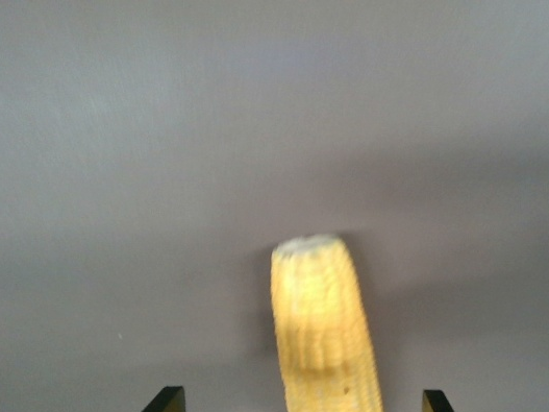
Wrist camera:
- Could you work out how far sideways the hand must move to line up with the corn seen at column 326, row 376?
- 0.8 cm right
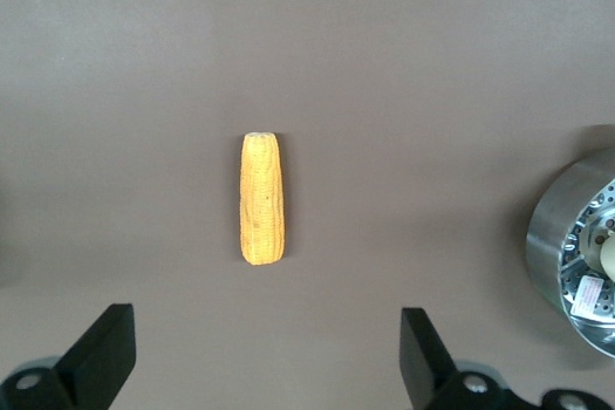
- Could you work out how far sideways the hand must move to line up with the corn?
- 3.1 cm left
